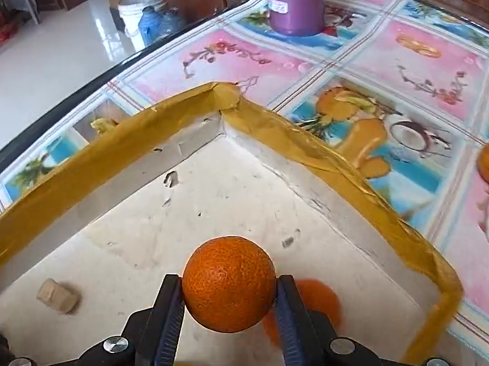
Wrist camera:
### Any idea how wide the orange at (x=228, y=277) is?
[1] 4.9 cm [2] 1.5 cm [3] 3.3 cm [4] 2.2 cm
3

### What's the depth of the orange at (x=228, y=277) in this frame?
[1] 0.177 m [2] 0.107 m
2

